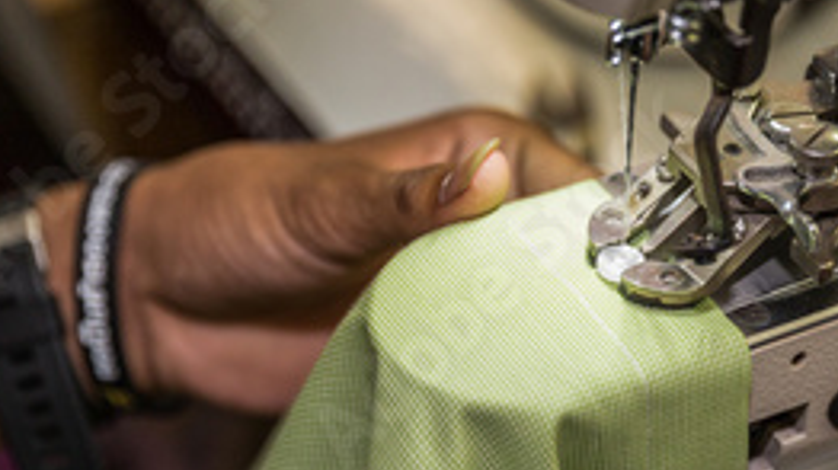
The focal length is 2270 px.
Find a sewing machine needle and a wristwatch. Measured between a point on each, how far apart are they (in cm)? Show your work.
Sewing machine needle: at (631, 113), depth ~ 35.2 cm
Wristwatch: at (30, 369), depth ~ 48.3 cm
Offset across the image ~ 13.1 cm
Depth offset = 48.3 - 35.2 = 13.1 cm
Distance = sqrt(offset across the image**2 + depth offset**2) = sqrt(13.1**2 + 13.1**2) = 18.5 cm
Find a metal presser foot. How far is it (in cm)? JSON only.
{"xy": [756, 203], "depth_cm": 35.2}
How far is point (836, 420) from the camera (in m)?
0.364
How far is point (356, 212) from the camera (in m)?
0.445
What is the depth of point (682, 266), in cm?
34.6
